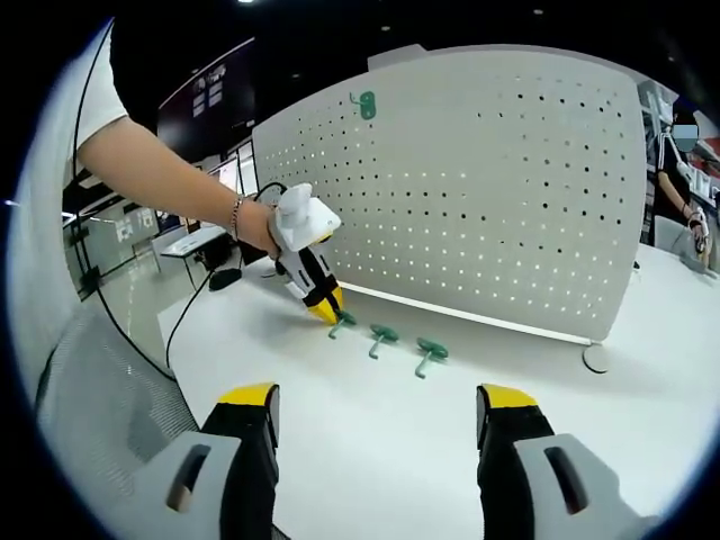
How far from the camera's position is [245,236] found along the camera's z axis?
29.0 centimetres

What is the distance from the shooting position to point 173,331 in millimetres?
361

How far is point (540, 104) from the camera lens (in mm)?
161

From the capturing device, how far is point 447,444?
0.557 feet

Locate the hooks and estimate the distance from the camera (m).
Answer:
(383,334), 0.319 m

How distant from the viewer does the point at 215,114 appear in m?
0.524

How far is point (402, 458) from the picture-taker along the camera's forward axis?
164 millimetres

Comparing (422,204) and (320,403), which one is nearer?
(320,403)

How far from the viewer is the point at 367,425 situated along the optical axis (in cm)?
20.1

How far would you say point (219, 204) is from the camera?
25.8 centimetres

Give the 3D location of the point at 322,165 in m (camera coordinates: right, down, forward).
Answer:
(-0.089, -0.190, 0.374)

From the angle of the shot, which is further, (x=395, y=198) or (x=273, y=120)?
(x=273, y=120)

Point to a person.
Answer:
(668, 180)

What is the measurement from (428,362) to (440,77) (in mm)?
358

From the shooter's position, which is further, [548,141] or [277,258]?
[277,258]

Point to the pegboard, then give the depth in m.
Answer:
[473, 191], 0.260 m

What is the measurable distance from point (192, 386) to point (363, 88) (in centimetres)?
49.7

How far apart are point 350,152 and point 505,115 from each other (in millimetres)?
233

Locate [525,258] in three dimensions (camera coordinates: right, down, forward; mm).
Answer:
(190, -22, 253)

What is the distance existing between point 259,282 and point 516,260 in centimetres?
53.9
